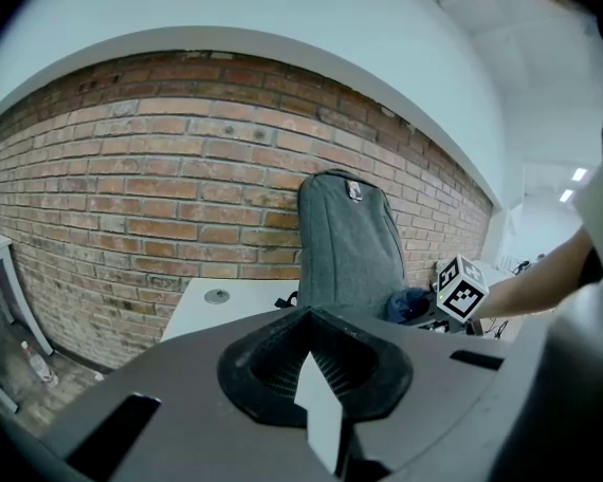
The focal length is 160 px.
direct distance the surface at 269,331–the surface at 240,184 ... 42.2 cm.
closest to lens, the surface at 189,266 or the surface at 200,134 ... The surface at 200,134.
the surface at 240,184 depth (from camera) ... 41.3 cm.
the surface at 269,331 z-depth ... 7.7 cm.
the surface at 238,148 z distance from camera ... 38.2 cm.
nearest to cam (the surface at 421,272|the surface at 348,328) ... The surface at 348,328.
